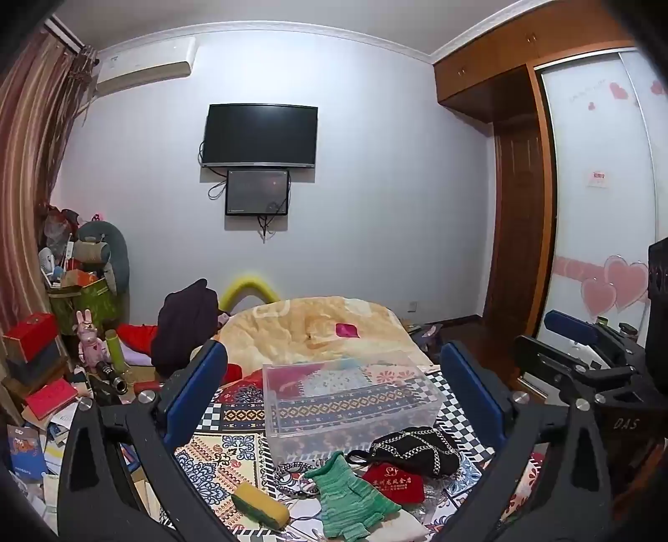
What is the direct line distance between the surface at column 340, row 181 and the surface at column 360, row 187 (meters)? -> roughly 0.15 m
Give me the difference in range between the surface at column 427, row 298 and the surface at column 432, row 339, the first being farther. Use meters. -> roughly 0.44 m
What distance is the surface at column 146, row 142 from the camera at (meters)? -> roughly 1.24 m
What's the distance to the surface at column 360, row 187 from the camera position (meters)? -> roughly 1.74 m
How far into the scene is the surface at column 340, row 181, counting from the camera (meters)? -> roughly 1.70 m
